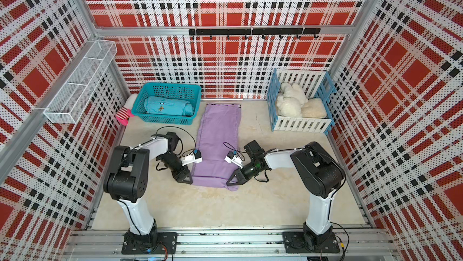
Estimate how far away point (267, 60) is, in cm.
107.2
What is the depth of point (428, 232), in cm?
62.4
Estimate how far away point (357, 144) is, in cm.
93.5
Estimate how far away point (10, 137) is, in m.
0.55
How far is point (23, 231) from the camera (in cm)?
59.0
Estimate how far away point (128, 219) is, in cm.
59.0
